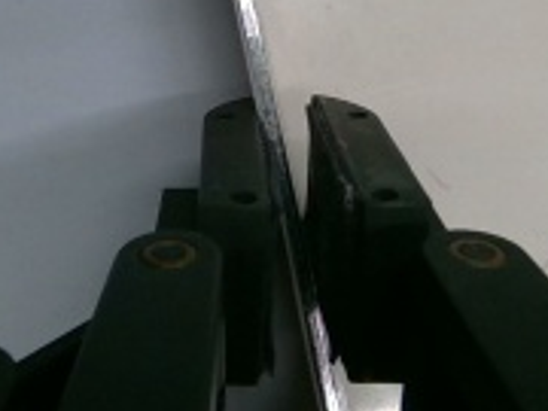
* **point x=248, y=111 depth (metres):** 0.096
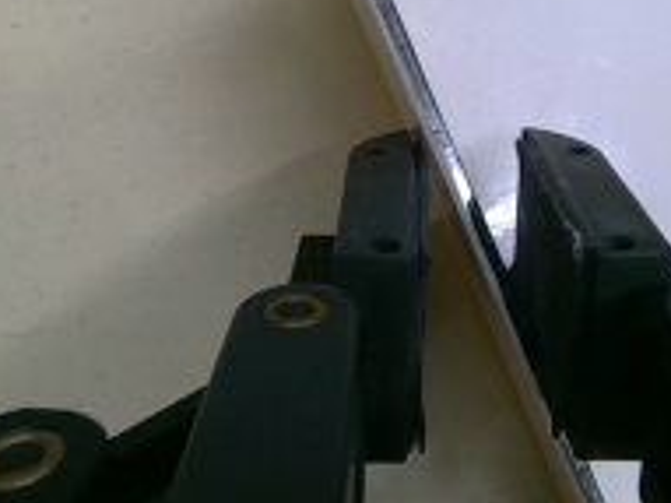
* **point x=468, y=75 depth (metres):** 0.113
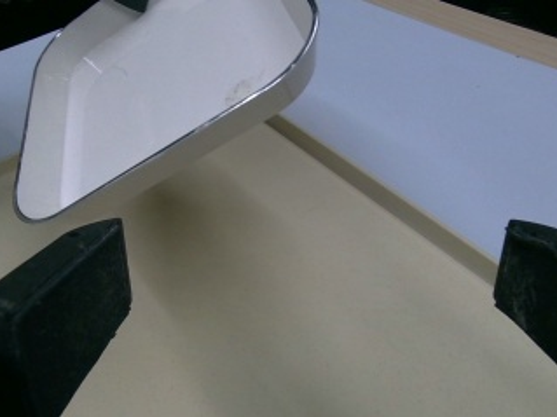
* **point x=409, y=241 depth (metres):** 0.226
